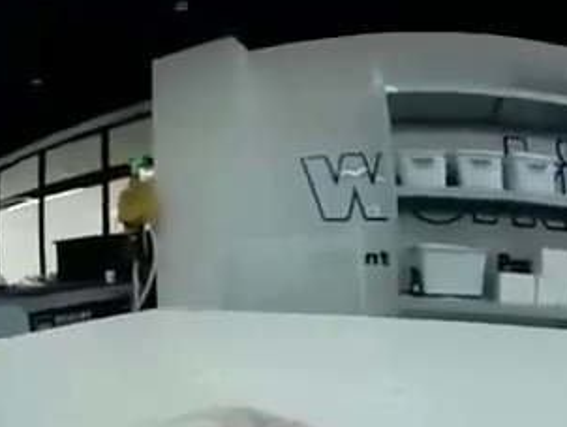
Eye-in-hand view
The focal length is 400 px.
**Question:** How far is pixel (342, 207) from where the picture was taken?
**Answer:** About 272.9 centimetres.

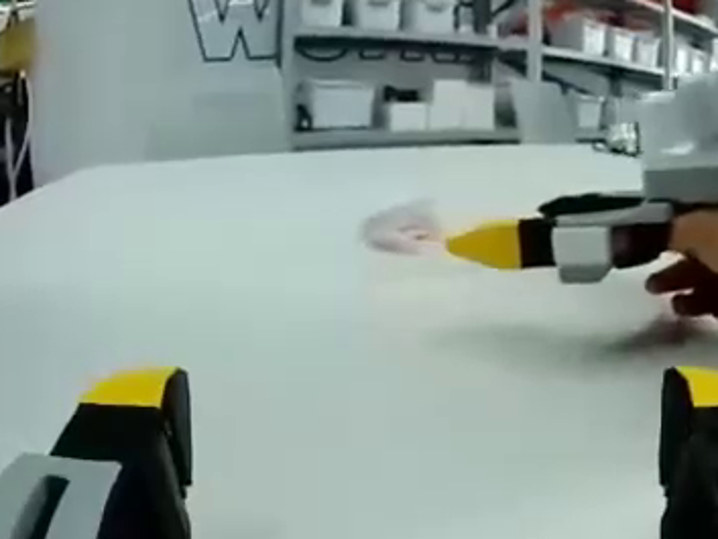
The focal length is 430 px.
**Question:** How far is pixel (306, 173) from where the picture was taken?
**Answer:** About 80.6 centimetres.

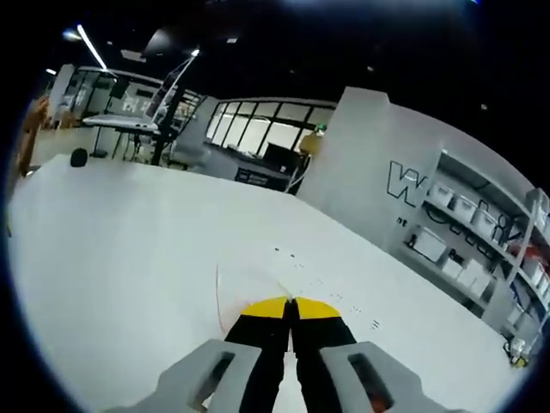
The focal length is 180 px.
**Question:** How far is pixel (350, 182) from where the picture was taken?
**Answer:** About 248.7 centimetres.

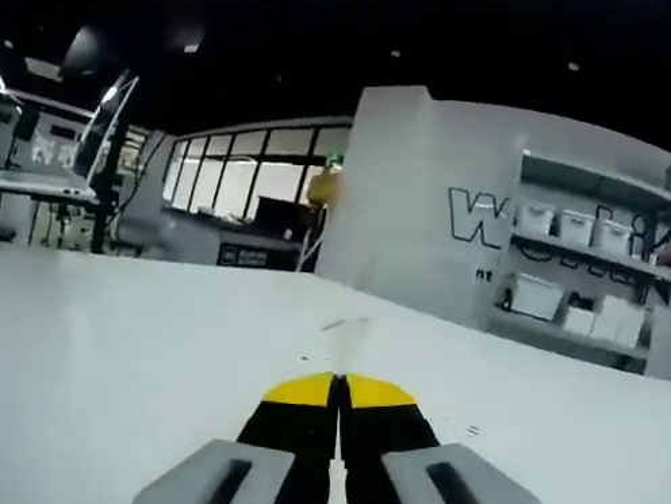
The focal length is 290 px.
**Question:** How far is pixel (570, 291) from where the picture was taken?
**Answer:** About 184.2 centimetres.

